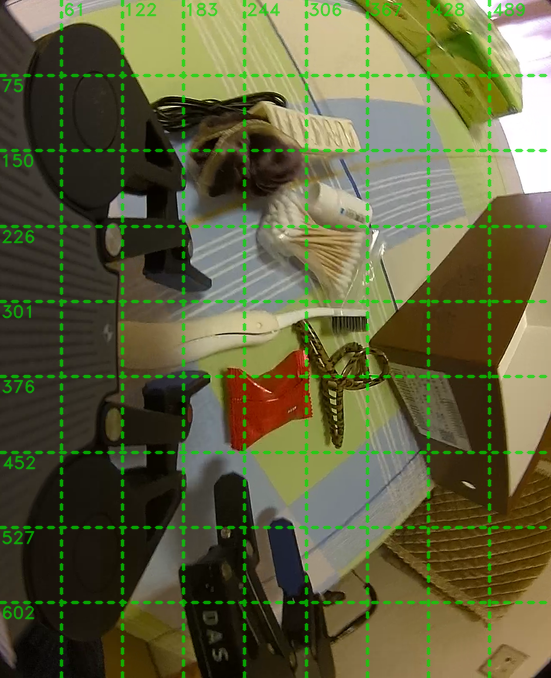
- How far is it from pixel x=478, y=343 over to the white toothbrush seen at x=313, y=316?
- approx. 11.0 cm
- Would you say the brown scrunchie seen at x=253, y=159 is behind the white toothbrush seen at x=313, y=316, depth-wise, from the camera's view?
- no
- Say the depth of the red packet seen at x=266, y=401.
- approx. 17.6 cm
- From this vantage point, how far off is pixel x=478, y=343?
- approx. 17.4 cm
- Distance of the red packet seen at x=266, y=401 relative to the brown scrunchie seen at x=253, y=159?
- approx. 12.9 cm
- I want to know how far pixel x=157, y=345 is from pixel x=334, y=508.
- approx. 21.7 cm
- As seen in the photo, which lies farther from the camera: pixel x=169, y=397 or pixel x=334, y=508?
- pixel x=334, y=508
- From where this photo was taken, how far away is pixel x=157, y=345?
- approx. 16.0 cm
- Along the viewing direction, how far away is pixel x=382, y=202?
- approx. 24.7 cm
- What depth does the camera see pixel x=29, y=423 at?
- approx. 3.8 cm
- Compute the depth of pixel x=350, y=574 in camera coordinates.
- approx. 51.0 cm
